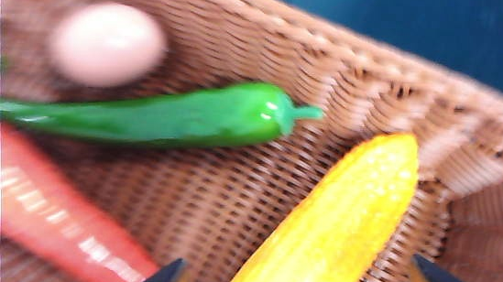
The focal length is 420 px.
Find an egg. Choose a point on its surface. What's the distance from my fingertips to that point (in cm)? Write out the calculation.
Where the fingertips would meet: pixel (303, 267), depth: about 12.3 cm
Egg: pixel (109, 43), depth: about 22.3 cm
Ahead = object depth - fingertip depth = 22.3 - 12.3 = 10.0 cm
Right of the fingertips: about -10.3 cm
Down from the fingertips: about -9.6 cm
Straight-line distance = sqrt(ahead^2 + right^2 + down^2) = sqrt(10.0^2 + (-10.3)^2 + (-9.6)^2) = 17.3 cm
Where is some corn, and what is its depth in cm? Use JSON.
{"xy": [315, 259], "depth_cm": 18.4}
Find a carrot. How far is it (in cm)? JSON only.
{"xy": [65, 223], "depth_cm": 20.9}
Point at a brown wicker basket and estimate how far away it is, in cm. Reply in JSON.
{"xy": [476, 158], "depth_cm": 19.2}
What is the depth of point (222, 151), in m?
0.243
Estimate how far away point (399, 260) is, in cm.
22.1
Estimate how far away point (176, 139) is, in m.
0.224
